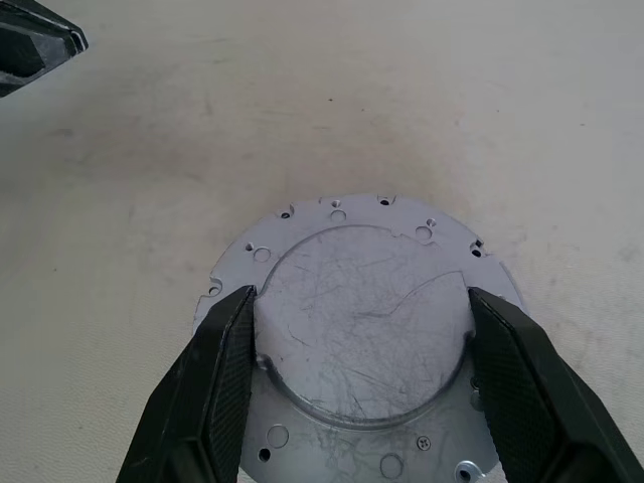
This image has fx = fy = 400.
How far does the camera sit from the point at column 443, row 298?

It's roughly 9.9cm from the lens.

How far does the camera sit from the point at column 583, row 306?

It's roughly 14.4cm from the lens.

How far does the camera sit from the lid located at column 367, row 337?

It's roughly 9.4cm from the lens.

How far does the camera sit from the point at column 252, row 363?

It's roughly 9.5cm from the lens.

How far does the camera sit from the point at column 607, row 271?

It's roughly 15.2cm from the lens.

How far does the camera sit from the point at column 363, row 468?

It's roughly 8.3cm from the lens.

